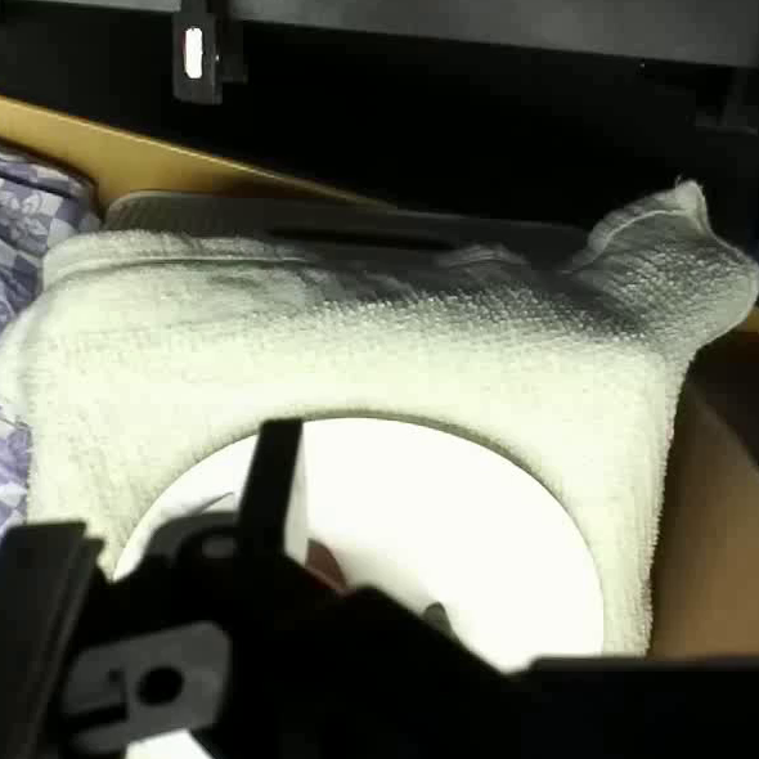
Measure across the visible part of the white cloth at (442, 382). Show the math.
Actual span ≈ 27.6 cm
Edge pixels: (24, 313), (670, 420)
Span in the image = √((670 − 24)² + (420 − 313)²) = 655 px
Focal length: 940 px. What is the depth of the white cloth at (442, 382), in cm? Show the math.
Distance from the camera = focal length × actual span ÷ span in the image = 940 × 27.6 ÷ 655 = 39.6 cm
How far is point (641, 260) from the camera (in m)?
0.419
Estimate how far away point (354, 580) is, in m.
0.429
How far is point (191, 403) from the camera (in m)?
0.392
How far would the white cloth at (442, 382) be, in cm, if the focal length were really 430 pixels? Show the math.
Distance from the camera = focal length × actual span ÷ span in the image = 430 × 27.6 ÷ 655 = 18.1 cm
